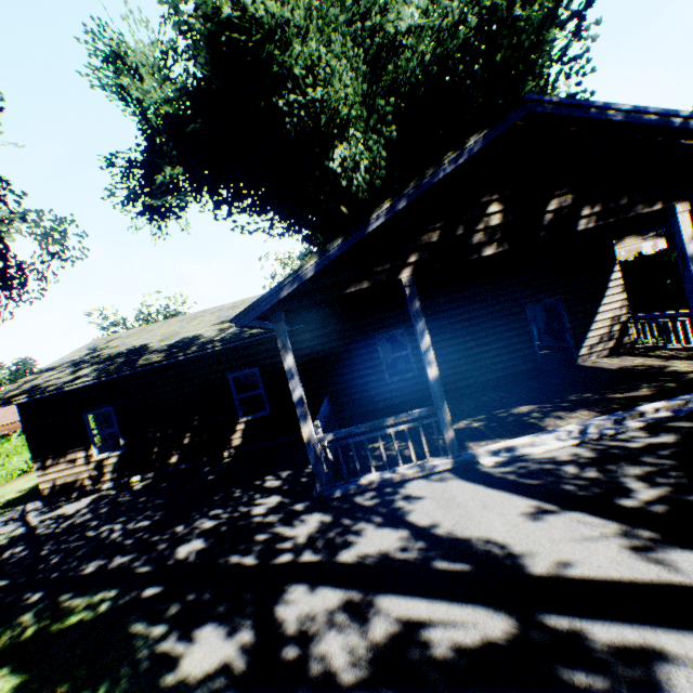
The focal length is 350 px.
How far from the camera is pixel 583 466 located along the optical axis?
17.4 ft

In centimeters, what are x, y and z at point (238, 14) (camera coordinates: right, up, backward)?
(-398, 1227, -1281)

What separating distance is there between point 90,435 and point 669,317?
77.3ft

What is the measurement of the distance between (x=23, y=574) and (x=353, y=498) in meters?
6.68

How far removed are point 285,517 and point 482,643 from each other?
4016 millimetres

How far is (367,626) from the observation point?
136 inches

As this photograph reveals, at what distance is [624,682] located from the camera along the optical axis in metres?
2.42

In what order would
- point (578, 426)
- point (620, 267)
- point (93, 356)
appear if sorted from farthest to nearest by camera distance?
point (620, 267)
point (93, 356)
point (578, 426)

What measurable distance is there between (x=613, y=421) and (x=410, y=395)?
5805 millimetres

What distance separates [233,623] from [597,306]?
41.5 ft

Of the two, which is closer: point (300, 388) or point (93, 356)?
point (300, 388)

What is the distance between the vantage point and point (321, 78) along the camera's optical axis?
13.9m

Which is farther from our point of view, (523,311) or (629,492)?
(523,311)

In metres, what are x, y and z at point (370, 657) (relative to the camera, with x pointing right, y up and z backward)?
(0.22, -2.79, -3.11)

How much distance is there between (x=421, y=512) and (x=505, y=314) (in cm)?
806

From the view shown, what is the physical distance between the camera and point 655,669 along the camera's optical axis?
8.02 ft

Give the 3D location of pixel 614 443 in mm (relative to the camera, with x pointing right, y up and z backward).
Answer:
(4432, -1603, -5730)

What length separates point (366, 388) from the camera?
11359 mm

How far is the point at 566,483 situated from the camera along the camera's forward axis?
4.96m

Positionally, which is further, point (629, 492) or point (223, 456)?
point (223, 456)

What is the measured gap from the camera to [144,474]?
37.6 ft

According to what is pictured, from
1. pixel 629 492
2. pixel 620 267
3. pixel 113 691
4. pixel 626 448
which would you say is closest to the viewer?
pixel 113 691

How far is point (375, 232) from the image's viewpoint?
6.27 meters
